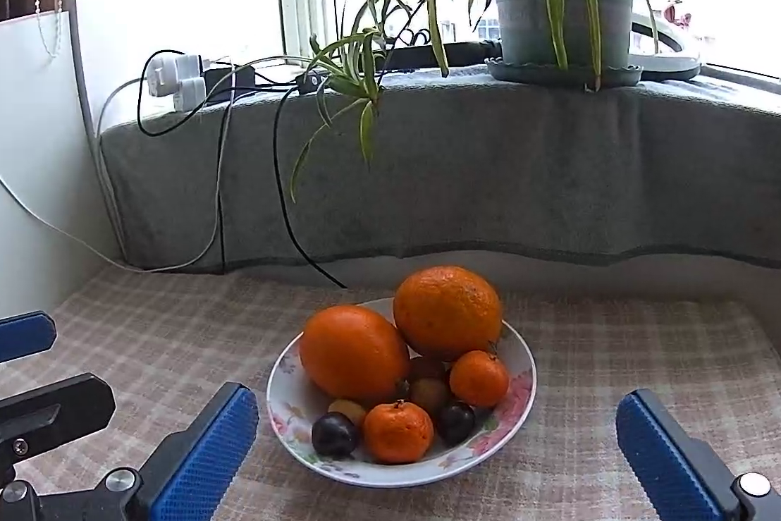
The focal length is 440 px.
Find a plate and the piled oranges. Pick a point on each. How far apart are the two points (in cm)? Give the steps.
Plate: at (519, 396), depth ≈ 26.0 cm
Piled oranges: at (354, 350), depth ≈ 26.6 cm
Offset across the image ≈ 10.7 cm
Depth offset = 26.6 − 26.0 = 0.6 cm
Straight-line distance = √(offset across the image² + depth offset²) = √(10.7² + 0.6²) = 10.7 cm
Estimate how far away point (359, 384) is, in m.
0.265
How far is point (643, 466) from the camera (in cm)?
8.5
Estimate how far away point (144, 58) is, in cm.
51.7
